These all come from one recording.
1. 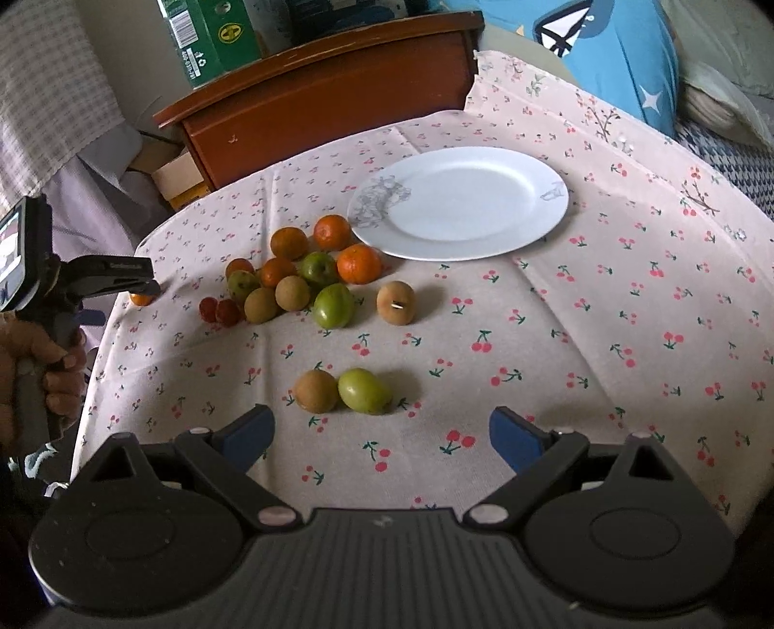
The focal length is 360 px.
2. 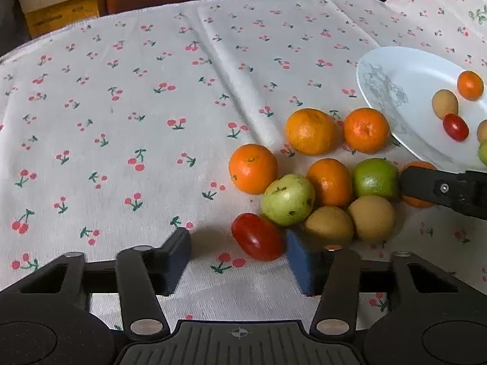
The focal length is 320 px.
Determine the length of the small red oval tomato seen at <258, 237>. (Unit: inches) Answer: 1.2 inches
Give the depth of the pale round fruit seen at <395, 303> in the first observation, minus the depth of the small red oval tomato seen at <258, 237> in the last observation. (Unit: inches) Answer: 2.8 inches
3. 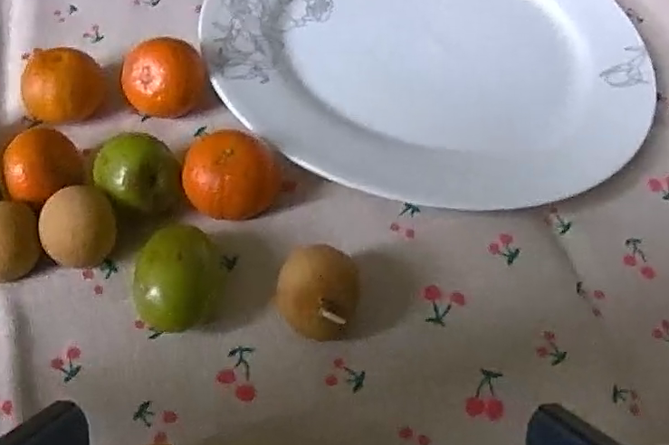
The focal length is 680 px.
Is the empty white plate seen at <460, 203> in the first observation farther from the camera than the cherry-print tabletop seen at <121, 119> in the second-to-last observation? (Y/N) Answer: Y
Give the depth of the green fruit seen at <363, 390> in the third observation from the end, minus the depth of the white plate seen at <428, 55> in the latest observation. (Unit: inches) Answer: -3.8 inches
